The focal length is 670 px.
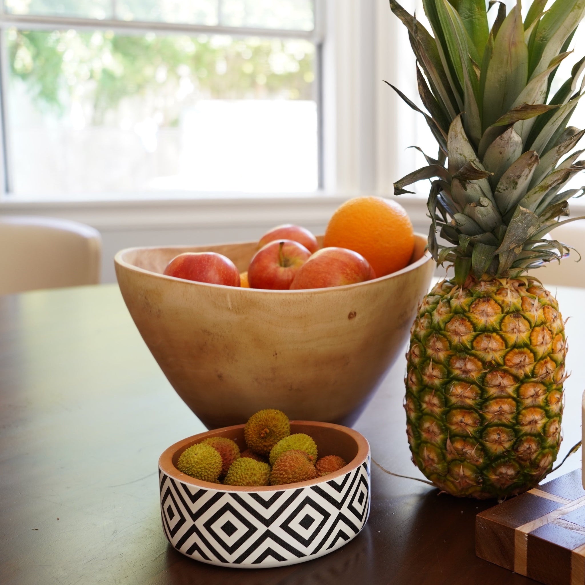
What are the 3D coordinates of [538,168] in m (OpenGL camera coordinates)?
(0.21, 0.11, -0.57)

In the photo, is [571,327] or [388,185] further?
[388,185]

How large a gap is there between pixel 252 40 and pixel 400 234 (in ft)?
8.10

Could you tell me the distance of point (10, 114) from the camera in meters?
2.83

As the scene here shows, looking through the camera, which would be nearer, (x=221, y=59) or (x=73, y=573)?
(x=73, y=573)

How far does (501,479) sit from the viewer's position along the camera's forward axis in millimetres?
563

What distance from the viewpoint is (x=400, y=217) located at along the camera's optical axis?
0.83m

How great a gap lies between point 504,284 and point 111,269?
2.47 metres

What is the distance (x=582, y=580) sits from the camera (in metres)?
0.44

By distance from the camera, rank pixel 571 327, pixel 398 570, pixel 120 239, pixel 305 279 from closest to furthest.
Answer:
pixel 398 570, pixel 305 279, pixel 571 327, pixel 120 239

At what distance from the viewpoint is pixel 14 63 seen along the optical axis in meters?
2.78

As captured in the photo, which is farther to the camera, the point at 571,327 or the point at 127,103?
the point at 127,103

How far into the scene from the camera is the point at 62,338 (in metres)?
1.20

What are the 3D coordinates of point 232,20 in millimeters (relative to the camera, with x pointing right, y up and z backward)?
(-263, 1183, -2920)

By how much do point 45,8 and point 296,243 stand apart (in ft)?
7.93

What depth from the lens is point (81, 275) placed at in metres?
1.93

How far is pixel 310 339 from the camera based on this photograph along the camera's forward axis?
63 cm

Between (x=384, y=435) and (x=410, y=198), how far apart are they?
2.37 meters

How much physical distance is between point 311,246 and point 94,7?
91.1 inches

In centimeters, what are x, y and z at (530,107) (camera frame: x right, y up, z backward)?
(17, 14, -49)

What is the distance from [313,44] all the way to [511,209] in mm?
2757

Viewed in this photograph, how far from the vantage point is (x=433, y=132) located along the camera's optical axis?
623mm

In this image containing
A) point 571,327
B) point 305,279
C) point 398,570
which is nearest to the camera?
point 398,570
